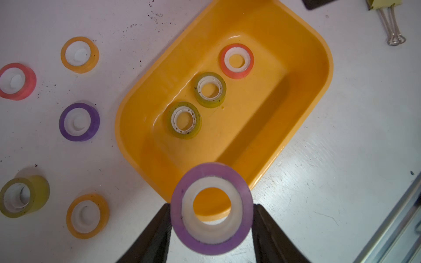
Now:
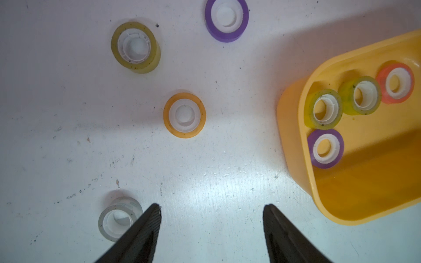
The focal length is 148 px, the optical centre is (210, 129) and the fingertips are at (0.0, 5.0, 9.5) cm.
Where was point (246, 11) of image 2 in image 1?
[91, 109]
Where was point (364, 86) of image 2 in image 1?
[207, 81]
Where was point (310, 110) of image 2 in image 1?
[171, 131]
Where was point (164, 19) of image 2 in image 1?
[39, 157]
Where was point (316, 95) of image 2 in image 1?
[169, 114]
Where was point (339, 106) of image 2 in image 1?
[193, 110]
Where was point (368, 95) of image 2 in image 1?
[216, 83]
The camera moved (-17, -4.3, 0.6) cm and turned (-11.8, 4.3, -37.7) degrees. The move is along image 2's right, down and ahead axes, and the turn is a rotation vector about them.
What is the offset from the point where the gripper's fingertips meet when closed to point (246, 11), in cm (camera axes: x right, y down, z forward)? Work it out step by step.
Match in image 1: (91, 109)
Lens distortion: small
With the camera's turn undone = (91, 109) rotated by (11.8, -4.3, 37.7) degrees = (113, -11)
Shift in x = 113 - 246 = -133 px
Pixels from centre = 113 - 210 = -97 px
Depth = (focal length * move right - pixels from centre * move ahead) / shift = (148 * (-17) - (-97) * 0.6) / (-133) = (-2516 - (-58.2)) / (-133) = -2457.8 / (-133) = 18.5 cm
Right of the camera: about 4.6 cm
Down from the camera: about -14.0 cm
Offset = (right, down, depth) - fingertips = (4.6, -14.0, 18.5) - (0.0, 5.0, 9.5) = (4.6, -19.0, 9.0) cm
Between the fingers? no
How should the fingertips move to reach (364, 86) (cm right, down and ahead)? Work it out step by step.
Match in image 1: (207, 81)
Lens distortion: small
With the camera's turn undone = (207, 81) rotated by (11.8, -4.3, 37.7) degrees = (239, 52)
Shift in x = 239 - 364 = -125 px
Pixels from centre = 239 - 210 = 29 px
Depth = (focal length * move right - pixels from centre * move ahead) / shift = (148 * (-17) - 29 * 0.6) / (-125) = (-2516 - 17.4) / (-125) = -2533.4 / (-125) = 20.3 cm
Right of the camera: about 21.3 cm
Down from the camera: about -5.6 cm
Offset = (right, down, depth) - fingertips = (21.3, -5.6, 20.3) - (0.0, 5.0, 9.5) = (21.3, -10.6, 10.8) cm
Between the fingers? no
